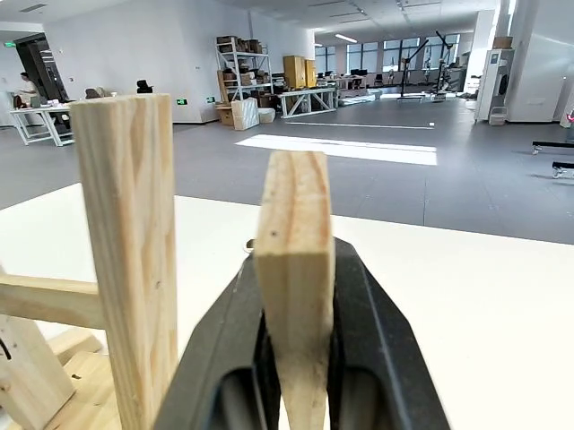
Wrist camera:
Point [108, 191] further away than point [440, 288]? -> No.
How far off is point [42, 305] from whoever took this picture, in mm? Leave out the unit. -> 150
What distance separates point [468, 383] from the camera, in mm? Leave out the unit. -> 236
From this vantage point, how far off is point [321, 346], in mm? Leave out the unit. -> 62
